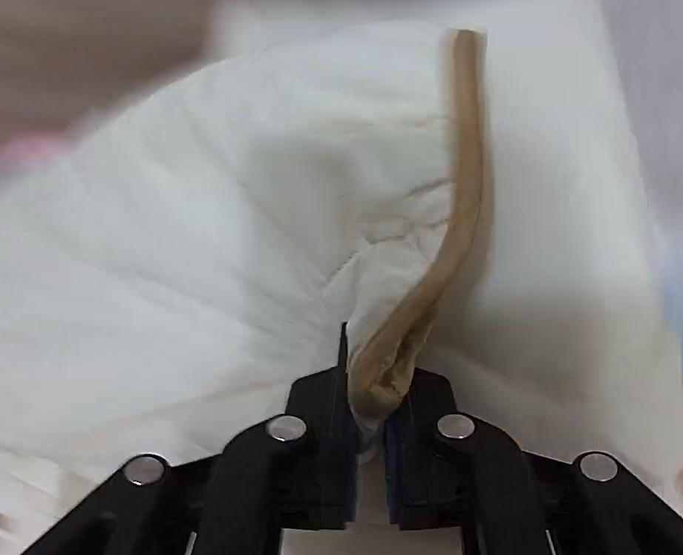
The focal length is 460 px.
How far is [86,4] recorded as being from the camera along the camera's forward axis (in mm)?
243

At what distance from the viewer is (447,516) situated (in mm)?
72

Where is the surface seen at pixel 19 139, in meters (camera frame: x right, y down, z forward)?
(-0.339, -0.132, 0.378)

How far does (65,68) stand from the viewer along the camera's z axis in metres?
0.30

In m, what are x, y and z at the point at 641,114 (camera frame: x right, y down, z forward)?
(0.133, -0.070, 0.164)

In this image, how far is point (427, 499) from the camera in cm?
7.2

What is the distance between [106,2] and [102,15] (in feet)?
0.04

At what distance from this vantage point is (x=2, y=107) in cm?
33.6

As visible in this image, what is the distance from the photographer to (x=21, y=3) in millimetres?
232

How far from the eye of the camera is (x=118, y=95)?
0.33 meters

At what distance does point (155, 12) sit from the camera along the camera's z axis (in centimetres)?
25.6

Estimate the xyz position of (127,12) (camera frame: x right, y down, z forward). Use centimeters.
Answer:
(-15.2, -17.7, 25.4)

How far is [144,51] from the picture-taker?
0.29 meters
